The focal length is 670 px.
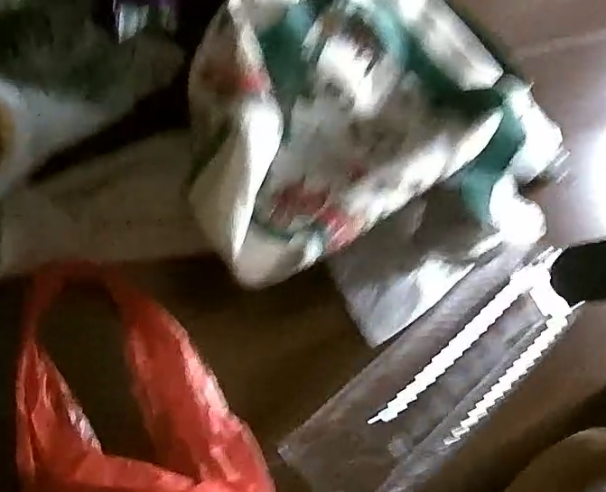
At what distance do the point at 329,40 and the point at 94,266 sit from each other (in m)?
0.133

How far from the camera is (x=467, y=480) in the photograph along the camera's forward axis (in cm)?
33.6

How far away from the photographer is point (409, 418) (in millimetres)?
328

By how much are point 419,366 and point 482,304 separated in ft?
0.174

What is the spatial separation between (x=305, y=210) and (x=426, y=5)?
4.94 inches

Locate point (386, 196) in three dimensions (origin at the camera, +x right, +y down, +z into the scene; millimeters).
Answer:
(32, -20, 262)

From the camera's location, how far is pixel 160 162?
10.44 inches

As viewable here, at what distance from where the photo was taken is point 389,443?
1.055ft

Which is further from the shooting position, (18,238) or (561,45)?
(561,45)

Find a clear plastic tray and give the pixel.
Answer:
(429, 392)

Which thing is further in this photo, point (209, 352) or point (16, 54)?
point (209, 352)

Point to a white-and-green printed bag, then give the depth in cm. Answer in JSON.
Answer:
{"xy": [348, 103], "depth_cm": 27.2}

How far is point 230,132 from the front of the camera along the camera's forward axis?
242 millimetres

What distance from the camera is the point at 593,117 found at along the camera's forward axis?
0.429m

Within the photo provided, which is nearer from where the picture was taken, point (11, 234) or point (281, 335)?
point (11, 234)

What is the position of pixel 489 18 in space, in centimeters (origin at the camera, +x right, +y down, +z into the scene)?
(12.2, -14.8, 40.7)

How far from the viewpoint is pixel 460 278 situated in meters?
0.348

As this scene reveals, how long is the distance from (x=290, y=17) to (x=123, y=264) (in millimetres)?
127

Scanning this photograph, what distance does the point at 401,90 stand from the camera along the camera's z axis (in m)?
0.279
